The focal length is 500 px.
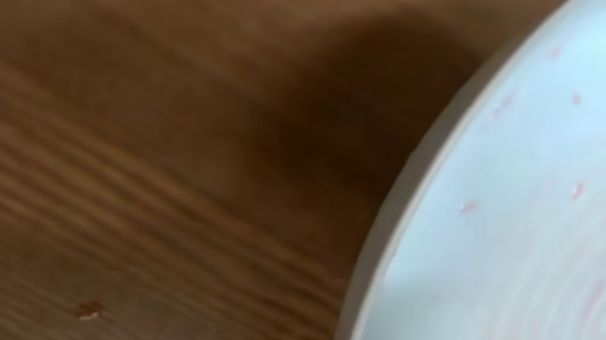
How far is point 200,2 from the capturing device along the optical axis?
0.188m

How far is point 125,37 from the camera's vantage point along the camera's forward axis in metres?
0.184

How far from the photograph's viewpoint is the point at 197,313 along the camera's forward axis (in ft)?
0.601

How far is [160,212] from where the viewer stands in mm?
183

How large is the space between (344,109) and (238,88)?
0.040 meters

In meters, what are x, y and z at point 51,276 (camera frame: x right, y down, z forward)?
(-0.088, 0.038, 0.177)

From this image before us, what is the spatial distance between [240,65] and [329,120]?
39mm

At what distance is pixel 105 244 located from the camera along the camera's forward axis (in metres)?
0.180

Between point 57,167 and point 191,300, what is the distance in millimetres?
66

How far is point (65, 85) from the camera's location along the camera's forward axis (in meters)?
0.181

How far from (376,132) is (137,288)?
0.107 meters

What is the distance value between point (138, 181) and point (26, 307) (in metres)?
0.058

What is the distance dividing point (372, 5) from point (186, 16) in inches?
2.74

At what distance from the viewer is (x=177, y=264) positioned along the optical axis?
183mm

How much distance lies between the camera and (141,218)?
18.2 cm

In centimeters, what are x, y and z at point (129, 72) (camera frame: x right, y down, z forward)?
(-6.1, -3.4, 18.4)

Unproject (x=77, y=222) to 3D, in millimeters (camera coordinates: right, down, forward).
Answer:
(-79, 19, 179)

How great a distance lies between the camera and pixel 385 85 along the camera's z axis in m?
0.196
